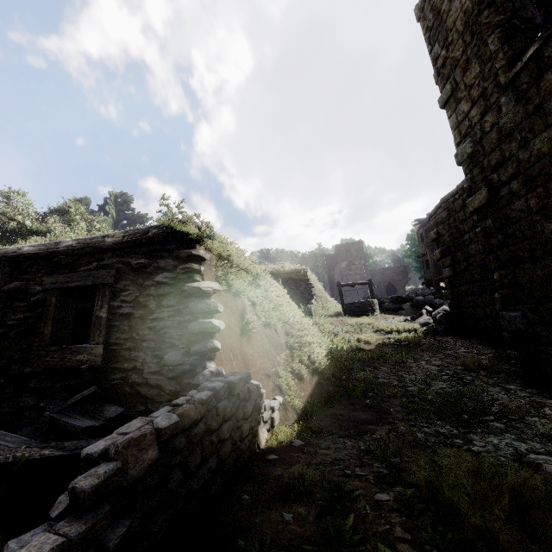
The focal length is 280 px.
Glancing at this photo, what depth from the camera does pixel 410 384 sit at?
229 inches

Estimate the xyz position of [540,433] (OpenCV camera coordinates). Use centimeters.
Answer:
(333, 198, 348)

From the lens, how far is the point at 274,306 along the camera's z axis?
576 centimetres

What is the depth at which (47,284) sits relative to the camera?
4.27 metres

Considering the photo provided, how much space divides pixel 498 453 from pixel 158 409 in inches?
155

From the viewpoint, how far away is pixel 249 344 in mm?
4316

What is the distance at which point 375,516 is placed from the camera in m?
2.08

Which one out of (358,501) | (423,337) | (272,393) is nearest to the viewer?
(358,501)

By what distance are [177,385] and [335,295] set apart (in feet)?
123

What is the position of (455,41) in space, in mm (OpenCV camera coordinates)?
(4289, -5584, 6582)

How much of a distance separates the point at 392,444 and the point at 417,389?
2.99m

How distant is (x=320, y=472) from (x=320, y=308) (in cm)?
1333

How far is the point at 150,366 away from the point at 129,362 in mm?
332

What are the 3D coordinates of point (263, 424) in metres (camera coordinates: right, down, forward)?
(-0.16, 1.88, 3.48)

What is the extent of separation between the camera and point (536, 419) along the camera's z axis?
4023mm

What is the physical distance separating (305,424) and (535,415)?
3459 millimetres

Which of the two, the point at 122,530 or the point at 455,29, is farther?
the point at 455,29

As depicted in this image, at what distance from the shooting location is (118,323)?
388 centimetres

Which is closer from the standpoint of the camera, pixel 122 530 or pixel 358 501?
pixel 122 530

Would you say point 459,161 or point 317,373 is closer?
point 317,373

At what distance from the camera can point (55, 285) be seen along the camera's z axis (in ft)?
13.8

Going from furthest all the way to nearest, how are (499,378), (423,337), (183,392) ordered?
(423,337), (499,378), (183,392)

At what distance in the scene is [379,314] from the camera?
15.0 metres
